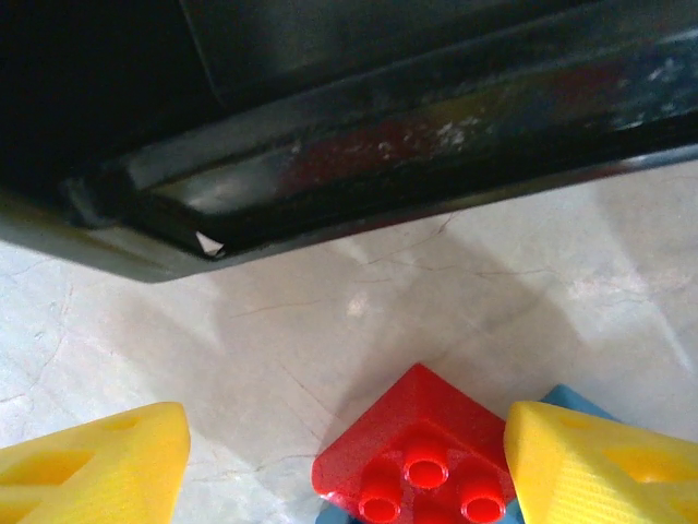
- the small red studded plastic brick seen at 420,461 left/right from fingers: right: 1.5 cm
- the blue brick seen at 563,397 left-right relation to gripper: right
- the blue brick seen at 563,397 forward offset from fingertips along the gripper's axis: 1.0 cm
